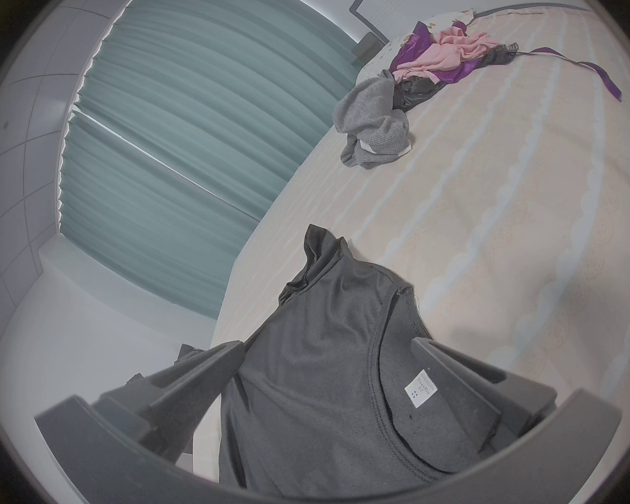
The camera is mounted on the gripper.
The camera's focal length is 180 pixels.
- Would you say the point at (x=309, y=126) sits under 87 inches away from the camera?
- yes
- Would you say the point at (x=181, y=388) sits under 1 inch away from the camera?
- no
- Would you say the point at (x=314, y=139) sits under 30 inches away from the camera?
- no
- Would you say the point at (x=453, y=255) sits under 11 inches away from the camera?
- yes
